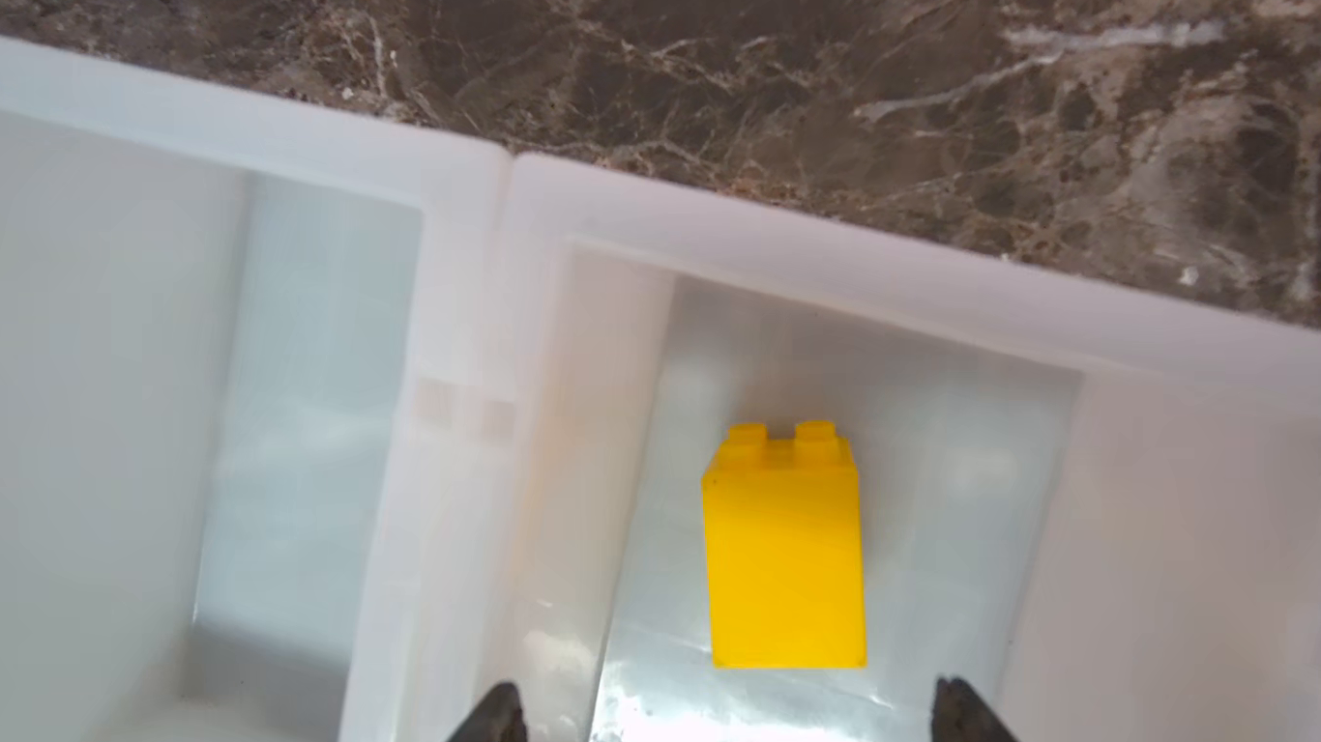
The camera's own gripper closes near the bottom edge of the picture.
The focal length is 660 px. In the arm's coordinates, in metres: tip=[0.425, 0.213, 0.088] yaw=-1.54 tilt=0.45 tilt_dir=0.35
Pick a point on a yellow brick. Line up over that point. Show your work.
Yellow brick: at (784, 570)
Going straight down, the gripper lands at: (747, 605)
Offset right in the picture ≈ 0.007 m
Offset up in the picture ≈ 0.008 m
Picture right, in the arm's axes = (cos(yaw), sin(yaw)) = (cos(-1.54), sin(-1.54)) = (0.031, -1.000)
Picture up, in the arm's axes = (-sin(yaw), cos(yaw)) = (1.000, 0.031)
Move = offset right * picture right + offset up * picture up = 0.007 * (0.031, -1.000) + 0.008 * (1.000, 0.031) = (0.008, -0.007) m
New position = tip + move = (0.425, 0.213) + (0.008, -0.007) = (0.433, 0.206) m
Length of the move = sqrt(0.008^2 + (-0.007)^2) = 0.011 m
Already lined up (within 0.02 m)? 0.011 < 0.02, so yes
